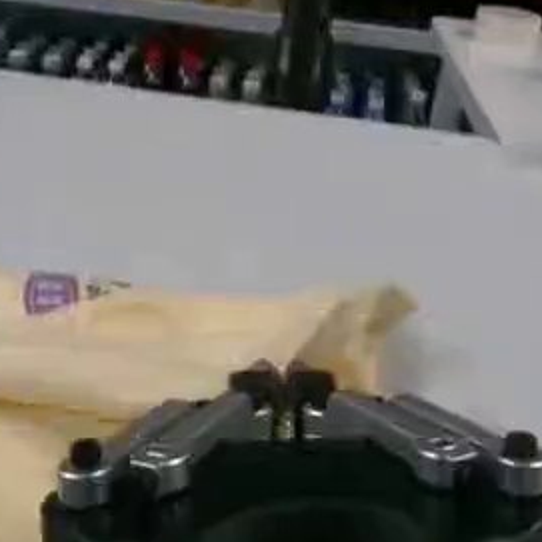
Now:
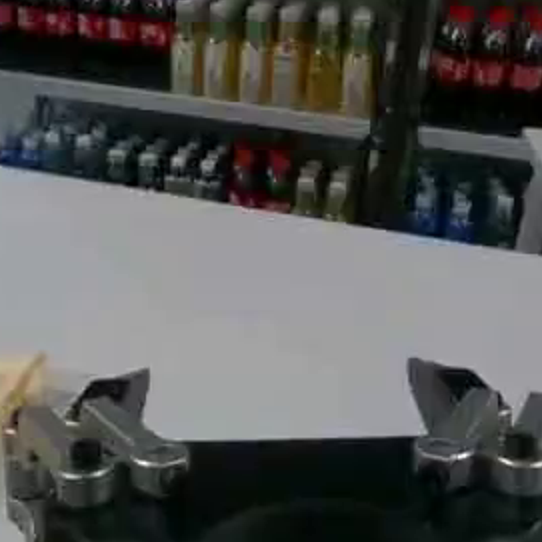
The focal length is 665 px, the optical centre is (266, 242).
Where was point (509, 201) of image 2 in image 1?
[422, 96]
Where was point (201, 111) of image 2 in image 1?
[105, 6]
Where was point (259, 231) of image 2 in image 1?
[156, 113]
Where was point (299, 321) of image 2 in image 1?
[193, 196]
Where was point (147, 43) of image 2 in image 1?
out of view
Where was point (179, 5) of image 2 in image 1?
out of view
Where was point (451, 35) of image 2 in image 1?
out of view
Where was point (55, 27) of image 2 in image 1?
out of view
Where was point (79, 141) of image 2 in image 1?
out of view
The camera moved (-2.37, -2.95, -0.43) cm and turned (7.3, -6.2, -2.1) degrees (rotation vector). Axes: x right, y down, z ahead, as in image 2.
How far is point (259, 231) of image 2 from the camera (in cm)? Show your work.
In image 1: (156, 113)
Lens distortion: small
Without the rotation = (156, 113) rotated by (-7.3, 6.2, 2.1) degrees = (233, 198)
Shift in y = 198 - 231 = -33 px
Pixels from centre = 198 - 242 = -44 px
Depth = (focal length * move down - pixels from centre * move ahead) / shift = (665 * (-2.95) - (-44) * (-0.43)) / (-33) = (-1961.75 - 18.92) / (-33) = -1980.67 / (-33) = 60.0 cm
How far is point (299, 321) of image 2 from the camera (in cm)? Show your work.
In image 1: (193, 196)
Lens distortion: small
Without the rotation = (193, 196) rotated by (-7.3, 6.2, 2.1) degrees = (266, 280)
Shift in y = 280 - 321 = -41 px
Pixels from centre = 280 - 242 = 38 px
Depth = (focal length * move down - pixels from centre * move ahead) / shift = (665 * (-2.95) - 38 * (-0.43)) / (-41) = (-1961.75 - (-16.34)) / (-41) = -1945.41 / (-41) = 47.4 cm
